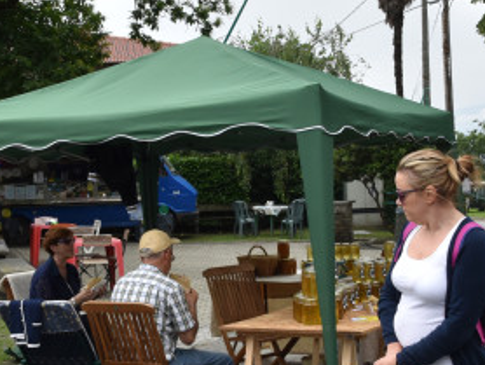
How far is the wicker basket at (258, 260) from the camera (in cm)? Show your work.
Edge pixels: (247, 251), (277, 273)
Actual span ≈ 31.2 cm
Span in pixels = √((277 − 247)² + (273 − 251)²) = 37 px
Focal length ≈ 960 px
Distance = focal length × actual span / span in pixels = 960 × 31.2 / 37 = 809.5 cm
